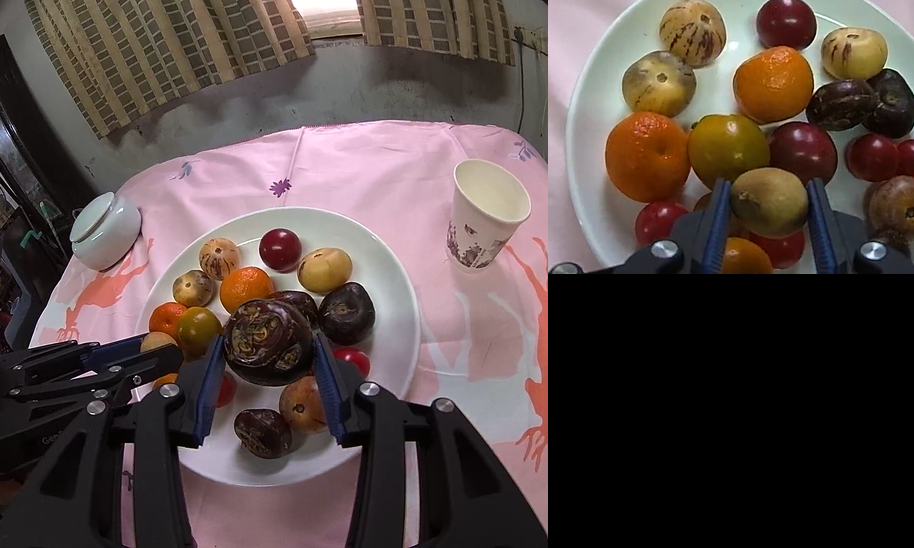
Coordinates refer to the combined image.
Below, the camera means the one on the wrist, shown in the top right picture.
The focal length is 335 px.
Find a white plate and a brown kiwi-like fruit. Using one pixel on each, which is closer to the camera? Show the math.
White plate: at (593, 105), depth ≈ 16.6 cm
Brown kiwi-like fruit: at (769, 202), depth ≈ 10.9 cm
Compare the depths: 10.9 < 16.6
Closer to the camera: brown kiwi-like fruit
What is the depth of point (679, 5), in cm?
19.2
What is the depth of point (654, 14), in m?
0.201
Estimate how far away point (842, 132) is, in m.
0.224
